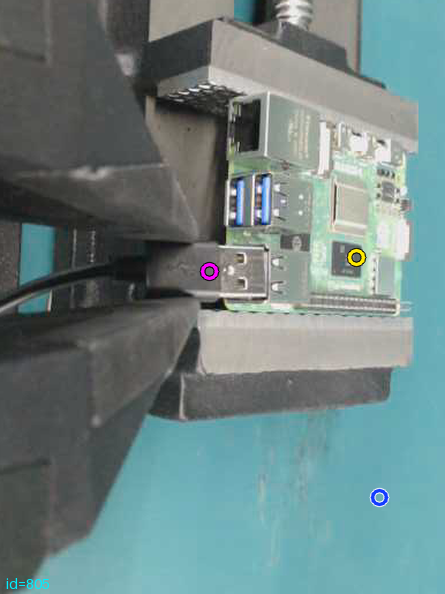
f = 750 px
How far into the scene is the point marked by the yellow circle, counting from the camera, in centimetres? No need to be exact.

23

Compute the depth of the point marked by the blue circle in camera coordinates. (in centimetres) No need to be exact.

35

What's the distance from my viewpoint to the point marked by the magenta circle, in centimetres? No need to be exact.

17

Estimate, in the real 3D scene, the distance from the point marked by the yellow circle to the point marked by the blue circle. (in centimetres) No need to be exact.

16

